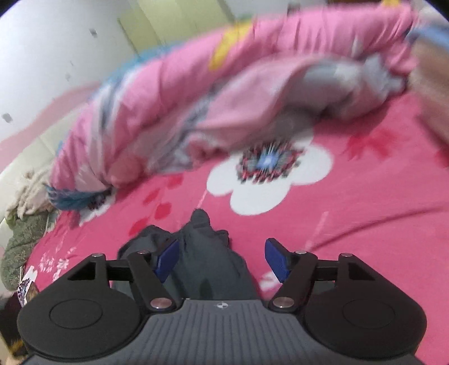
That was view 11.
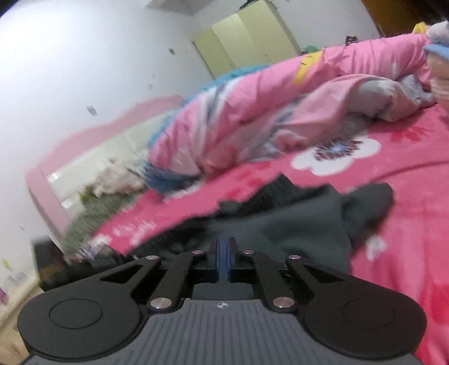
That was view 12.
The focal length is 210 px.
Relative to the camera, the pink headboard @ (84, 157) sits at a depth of 1106 millimeters.
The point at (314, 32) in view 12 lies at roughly 1632 millimeters from the camera.
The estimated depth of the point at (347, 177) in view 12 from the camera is 346 millimeters.
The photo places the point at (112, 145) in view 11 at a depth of 468 millimeters.
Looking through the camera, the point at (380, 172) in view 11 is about 242 millimeters away.
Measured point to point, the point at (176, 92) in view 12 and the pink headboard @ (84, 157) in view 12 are 1098 millimeters apart.
